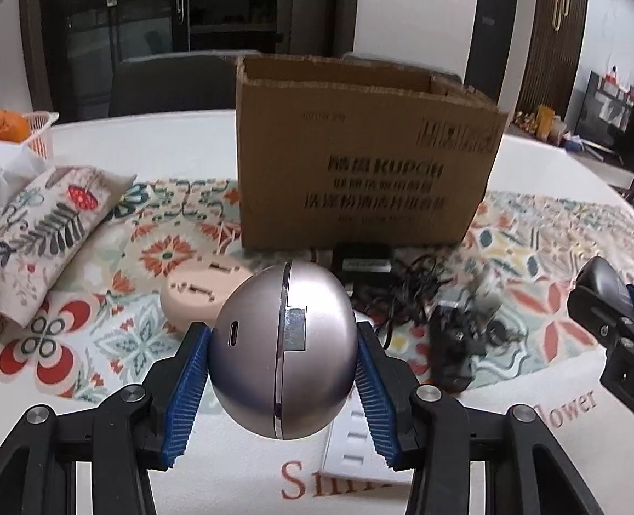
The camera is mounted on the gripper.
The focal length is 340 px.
Of point <228, 4> and point <187, 9>, which sits deeper in the scene?
point <228, 4>
Of point <543, 378> and point <218, 1>, which sits deeper in the scene?
point <218, 1>
Of point <427, 434> and point <378, 133>, which sits deeper in the scene?
point <378, 133>
Please tell me the depth of point <52, 211> as seen from the camera. (in centimetres) Just the number.
23.0
Point <427, 434> to point <228, 4>, how far? (in centimetres) Just the number.
352.4
Say how far point <187, 9> is from point <218, 1>. (in centimetres) Just the number.
193.4
